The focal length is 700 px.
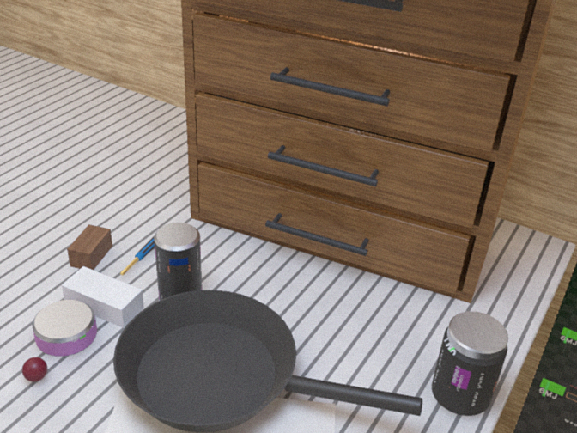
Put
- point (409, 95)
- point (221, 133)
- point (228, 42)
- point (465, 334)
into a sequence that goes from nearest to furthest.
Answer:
point (465, 334) < point (409, 95) < point (228, 42) < point (221, 133)

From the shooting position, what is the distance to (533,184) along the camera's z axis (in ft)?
3.984

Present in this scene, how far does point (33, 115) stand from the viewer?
151.7 centimetres

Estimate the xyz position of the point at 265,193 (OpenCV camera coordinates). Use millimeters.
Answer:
(-37, -37, 1123)

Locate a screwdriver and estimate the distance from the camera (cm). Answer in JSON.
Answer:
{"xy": [140, 255], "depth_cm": 112.8}

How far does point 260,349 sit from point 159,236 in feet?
0.704

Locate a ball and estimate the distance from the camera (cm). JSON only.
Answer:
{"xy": [34, 369], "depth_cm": 90.6}

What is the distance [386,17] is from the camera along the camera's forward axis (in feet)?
2.917

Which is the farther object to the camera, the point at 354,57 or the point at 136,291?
the point at 136,291

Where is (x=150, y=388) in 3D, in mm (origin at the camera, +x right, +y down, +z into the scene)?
(-182, 227, 918)

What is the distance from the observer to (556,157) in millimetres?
1169

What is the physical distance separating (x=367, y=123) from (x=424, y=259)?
23.4cm

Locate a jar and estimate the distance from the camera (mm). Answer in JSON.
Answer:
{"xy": [470, 362], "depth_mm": 852}

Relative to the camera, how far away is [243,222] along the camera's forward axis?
1.176m

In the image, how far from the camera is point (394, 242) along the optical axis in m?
1.072

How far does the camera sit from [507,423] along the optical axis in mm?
1519

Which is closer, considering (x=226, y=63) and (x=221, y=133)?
(x=226, y=63)

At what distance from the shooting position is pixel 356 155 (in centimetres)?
101.6

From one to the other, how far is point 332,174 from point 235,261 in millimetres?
245

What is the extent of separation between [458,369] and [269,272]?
369 millimetres

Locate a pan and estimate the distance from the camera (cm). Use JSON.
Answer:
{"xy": [221, 363], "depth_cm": 95.9}
